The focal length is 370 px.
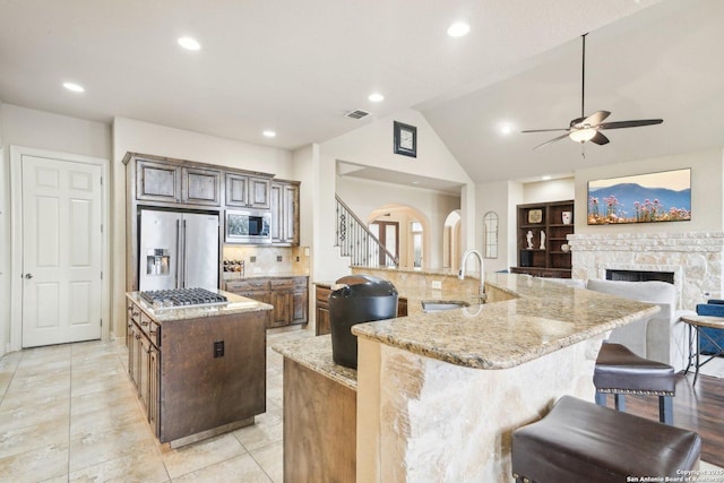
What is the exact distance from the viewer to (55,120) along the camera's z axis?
472cm

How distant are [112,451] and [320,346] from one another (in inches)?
69.1

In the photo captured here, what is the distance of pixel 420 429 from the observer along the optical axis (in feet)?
3.40

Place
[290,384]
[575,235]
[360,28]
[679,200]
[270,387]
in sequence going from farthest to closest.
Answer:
1. [575,235]
2. [679,200]
3. [270,387]
4. [360,28]
5. [290,384]

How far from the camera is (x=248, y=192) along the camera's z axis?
5.44m

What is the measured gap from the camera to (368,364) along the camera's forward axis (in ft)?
3.72

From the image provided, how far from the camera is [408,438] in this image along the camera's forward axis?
103cm

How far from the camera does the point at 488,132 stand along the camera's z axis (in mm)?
7137

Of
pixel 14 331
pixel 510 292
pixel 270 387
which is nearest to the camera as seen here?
pixel 510 292

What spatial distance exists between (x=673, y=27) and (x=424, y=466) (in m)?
5.76

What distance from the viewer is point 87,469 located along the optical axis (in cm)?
218

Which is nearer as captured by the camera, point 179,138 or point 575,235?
point 179,138

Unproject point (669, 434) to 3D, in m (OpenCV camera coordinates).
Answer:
(0.97, 0.61, 1.18)

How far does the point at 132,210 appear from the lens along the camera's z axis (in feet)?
14.8

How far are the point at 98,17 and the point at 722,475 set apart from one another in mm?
4914

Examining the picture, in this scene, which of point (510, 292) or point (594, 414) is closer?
point (594, 414)

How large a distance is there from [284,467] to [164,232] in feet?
12.5

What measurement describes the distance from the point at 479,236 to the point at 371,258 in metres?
2.95

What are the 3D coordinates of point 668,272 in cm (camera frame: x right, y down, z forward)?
(515, 51, 629)

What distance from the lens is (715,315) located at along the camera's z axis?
158 inches

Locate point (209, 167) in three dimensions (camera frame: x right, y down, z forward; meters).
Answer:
(-2.06, -1.00, 5.06)

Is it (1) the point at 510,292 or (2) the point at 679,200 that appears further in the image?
(2) the point at 679,200

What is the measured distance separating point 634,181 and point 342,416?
7361mm
